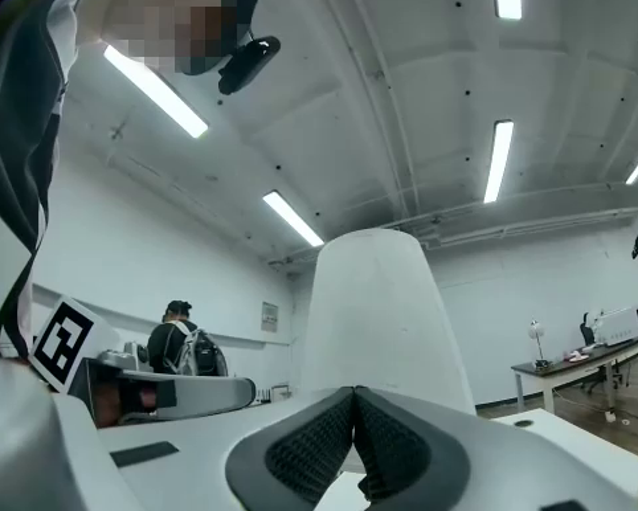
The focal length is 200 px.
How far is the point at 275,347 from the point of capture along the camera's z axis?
3636 millimetres

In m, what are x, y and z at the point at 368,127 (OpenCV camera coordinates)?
(0.524, -1.516, 2.138)

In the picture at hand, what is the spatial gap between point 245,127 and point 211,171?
791 millimetres

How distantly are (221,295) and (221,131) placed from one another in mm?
2254

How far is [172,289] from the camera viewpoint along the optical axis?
2409mm

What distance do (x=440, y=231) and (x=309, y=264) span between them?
2.715 m

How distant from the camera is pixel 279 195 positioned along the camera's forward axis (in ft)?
7.474

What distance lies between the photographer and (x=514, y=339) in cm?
202.1

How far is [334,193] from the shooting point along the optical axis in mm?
3026

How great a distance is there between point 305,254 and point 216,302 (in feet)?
5.958

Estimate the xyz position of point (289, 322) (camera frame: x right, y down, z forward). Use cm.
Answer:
(-66.0, 140.2, 412.6)

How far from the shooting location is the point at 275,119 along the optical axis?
2.096 meters

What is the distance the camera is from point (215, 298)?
2.919m

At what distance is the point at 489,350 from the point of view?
2189 millimetres

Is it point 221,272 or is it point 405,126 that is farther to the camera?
point 221,272

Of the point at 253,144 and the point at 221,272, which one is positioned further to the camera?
the point at 221,272

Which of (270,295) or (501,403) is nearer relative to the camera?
(501,403)
